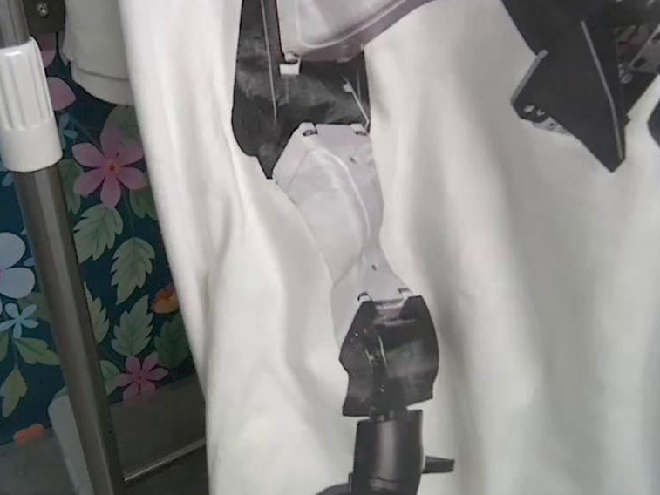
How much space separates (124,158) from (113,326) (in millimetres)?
175

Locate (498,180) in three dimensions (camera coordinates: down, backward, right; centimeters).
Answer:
(-2.9, -30.0, 7.8)

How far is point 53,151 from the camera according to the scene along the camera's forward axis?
264 millimetres

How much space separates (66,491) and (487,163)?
1.540 feet

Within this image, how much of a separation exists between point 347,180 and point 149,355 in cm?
43.4

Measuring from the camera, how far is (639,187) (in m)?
0.283

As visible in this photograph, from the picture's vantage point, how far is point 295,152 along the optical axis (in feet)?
0.913

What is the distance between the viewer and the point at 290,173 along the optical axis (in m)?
0.280

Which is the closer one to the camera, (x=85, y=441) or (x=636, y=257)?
(x=636, y=257)

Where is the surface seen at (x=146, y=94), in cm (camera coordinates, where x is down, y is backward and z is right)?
(-6.1, -24.0, -7.9)

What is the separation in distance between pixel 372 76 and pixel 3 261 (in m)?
0.400

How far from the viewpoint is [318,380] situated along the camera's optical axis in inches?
12.03

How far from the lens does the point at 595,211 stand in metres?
0.287

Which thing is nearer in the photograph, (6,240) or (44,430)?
(6,240)

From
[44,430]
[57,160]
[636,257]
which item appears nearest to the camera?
[57,160]

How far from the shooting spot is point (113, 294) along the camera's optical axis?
0.582m

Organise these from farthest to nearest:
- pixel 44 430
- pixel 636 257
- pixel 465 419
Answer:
pixel 44 430, pixel 465 419, pixel 636 257

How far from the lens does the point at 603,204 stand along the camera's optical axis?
0.285 m

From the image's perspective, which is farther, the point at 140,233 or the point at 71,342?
the point at 140,233

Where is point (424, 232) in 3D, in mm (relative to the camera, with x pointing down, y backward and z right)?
(-7, -312, 45)

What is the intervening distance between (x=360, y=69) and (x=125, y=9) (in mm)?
109

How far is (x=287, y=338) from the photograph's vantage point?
297 mm

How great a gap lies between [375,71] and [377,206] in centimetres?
6.1
